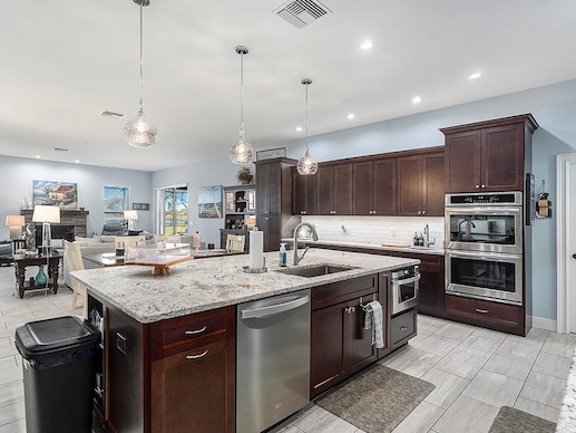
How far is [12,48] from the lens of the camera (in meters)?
3.11

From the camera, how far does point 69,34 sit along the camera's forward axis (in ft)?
9.53

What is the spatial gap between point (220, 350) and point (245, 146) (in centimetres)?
241

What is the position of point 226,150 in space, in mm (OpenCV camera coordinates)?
(-1635, -1738, 8345)

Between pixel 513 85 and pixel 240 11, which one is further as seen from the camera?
pixel 513 85

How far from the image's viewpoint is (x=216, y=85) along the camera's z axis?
13.6 ft

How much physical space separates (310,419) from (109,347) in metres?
1.45

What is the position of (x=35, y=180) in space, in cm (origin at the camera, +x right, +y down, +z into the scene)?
(-802, -114, 956)

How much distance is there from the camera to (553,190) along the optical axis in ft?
14.3

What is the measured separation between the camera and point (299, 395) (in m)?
2.23

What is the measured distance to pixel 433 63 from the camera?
146 inches

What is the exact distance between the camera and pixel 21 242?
25.0 ft

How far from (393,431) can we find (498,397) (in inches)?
42.1

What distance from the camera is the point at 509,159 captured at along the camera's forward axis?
4.14 metres

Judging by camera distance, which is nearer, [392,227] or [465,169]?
[465,169]

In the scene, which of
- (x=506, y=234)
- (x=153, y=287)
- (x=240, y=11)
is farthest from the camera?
(x=506, y=234)

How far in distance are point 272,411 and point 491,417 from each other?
1.61 metres

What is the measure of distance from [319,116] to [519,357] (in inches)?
166

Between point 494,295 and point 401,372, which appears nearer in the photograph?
point 401,372

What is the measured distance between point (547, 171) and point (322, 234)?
11.9ft

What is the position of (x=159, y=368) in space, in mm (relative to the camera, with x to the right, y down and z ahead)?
(-625, 739, 1508)

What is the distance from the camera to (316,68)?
3770 millimetres

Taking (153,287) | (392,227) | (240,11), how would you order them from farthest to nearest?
(392,227)
(240,11)
(153,287)
